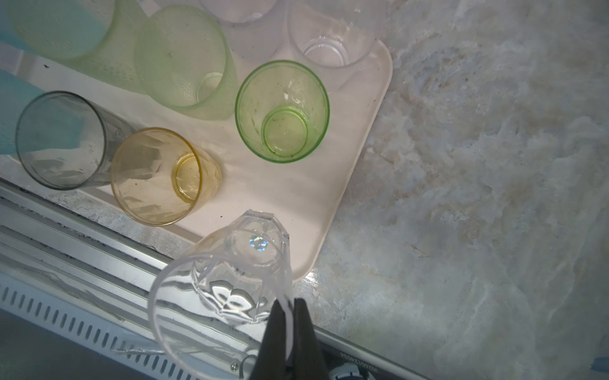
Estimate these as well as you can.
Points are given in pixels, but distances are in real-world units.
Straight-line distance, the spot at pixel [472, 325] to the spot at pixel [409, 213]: 0.14m.
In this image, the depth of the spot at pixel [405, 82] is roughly 0.24m.
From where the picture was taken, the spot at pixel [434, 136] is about 0.24m away.
